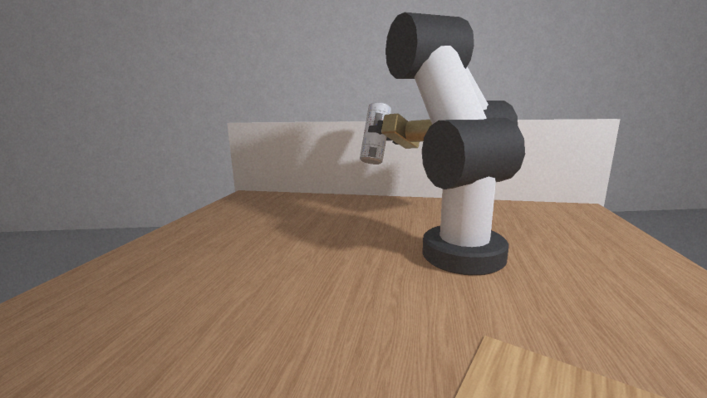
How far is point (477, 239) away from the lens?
0.516 metres

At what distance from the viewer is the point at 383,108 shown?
0.772 m

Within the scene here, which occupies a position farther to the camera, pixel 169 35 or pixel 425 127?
pixel 169 35

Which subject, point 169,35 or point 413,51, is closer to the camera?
point 413,51

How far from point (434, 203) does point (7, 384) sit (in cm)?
76.6

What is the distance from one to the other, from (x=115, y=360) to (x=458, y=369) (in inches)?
13.53

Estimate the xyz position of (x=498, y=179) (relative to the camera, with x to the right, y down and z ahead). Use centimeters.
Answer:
(21.2, -2.9, 50.8)

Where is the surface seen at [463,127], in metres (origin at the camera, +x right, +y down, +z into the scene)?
(0.149, -0.096, 0.465)

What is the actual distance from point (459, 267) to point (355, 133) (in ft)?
1.668

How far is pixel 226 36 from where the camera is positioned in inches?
94.10

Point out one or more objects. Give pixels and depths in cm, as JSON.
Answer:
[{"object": "can", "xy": [374, 138], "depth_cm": 76.3}]

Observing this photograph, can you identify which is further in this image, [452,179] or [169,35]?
[169,35]

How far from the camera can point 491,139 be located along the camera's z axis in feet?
1.543

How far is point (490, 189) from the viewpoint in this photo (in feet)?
1.645

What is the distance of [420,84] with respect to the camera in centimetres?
54.8

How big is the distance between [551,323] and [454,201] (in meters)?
0.195

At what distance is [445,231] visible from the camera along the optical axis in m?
0.537

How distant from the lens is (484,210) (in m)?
0.505
